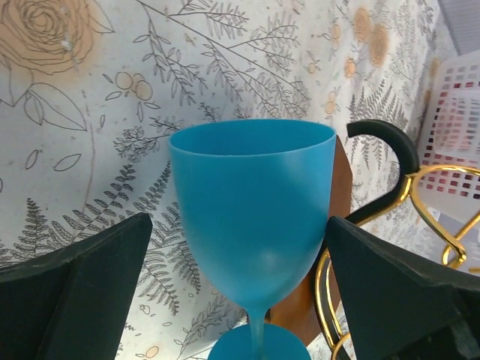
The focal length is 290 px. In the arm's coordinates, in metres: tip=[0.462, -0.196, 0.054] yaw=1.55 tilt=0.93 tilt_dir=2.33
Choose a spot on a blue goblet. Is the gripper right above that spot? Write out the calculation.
Blue goblet: pixel (252, 179)
Going straight down, the gripper lands at: (234, 220)
Error right in the picture ≈ -0.019 m (as if seen from straight overhead; perspective puts the point's pixel right of the landing spot)
Error up in the picture ≈ 0.031 m
Picture right, in the arm's axes = (cos(yaw), sin(yaw)) = (cos(1.55), sin(1.55)) = (0.021, 1.000)
Picture up, in the arm's axes = (-sin(yaw), cos(yaw)) = (-1.000, 0.021)
Move = error right × picture right + error up × picture up = -0.019 × (0.021, 1.000) + 0.031 × (-1.000, 0.021) = (-0.031, -0.018) m
Goal = tip + move = (0.462, -0.196) + (-0.031, -0.018) = (0.431, -0.214) m
Distance to move = √((-0.031)² + (-0.018)²) = 0.036 m
Lined up (within 0.02 m)? 0.036 ≥ 0.02, so no
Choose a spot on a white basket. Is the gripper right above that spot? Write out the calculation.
White basket: pixel (452, 193)
Going straight down, the gripper lands at: (234, 220)
Error right in the picture ≈ 0.337 m
Error up in the picture ≈ -0.052 m (as if seen from straight overhead; perspective puts the point's pixel above the landing spot)
Picture right, in the arm's axes = (cos(yaw), sin(yaw)) = (cos(1.55), sin(1.55)) = (0.021, 1.000)
Picture up, in the arm's axes = (-sin(yaw), cos(yaw)) = (-1.000, 0.021)
Move = error right × picture right + error up × picture up = 0.337 × (0.021, 1.000) + (-0.052) × (-1.000, 0.021) = (0.059, 0.336) m
Goal = tip + move = (0.462, -0.196) + (0.059, 0.336) = (0.521, 0.140) m
Distance to move = √(0.059² + 0.336²) = 0.341 m
Lined up (within 0.02 m)? 0.341 ≥ 0.02, so no
